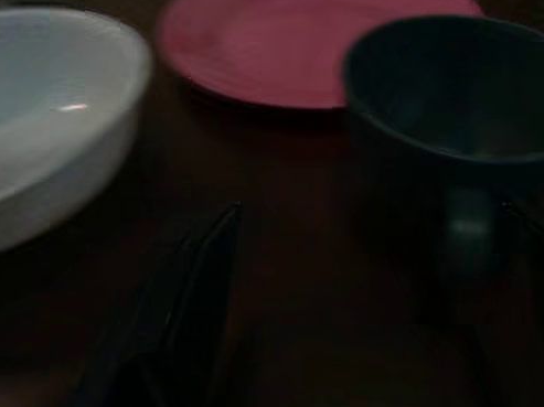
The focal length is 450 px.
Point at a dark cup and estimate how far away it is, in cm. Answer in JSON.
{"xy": [472, 110], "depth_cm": 19.8}
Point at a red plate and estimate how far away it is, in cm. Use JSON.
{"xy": [262, 33], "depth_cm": 29.3}
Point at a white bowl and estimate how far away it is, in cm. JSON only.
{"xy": [63, 72], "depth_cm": 21.4}
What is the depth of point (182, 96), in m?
0.244
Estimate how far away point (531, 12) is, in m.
0.317
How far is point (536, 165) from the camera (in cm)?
12.4
